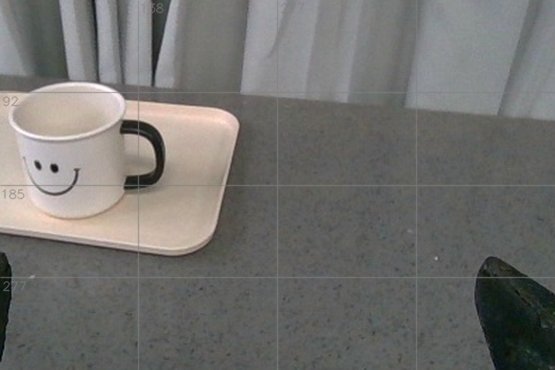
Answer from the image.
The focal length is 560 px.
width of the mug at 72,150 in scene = 11.1 cm
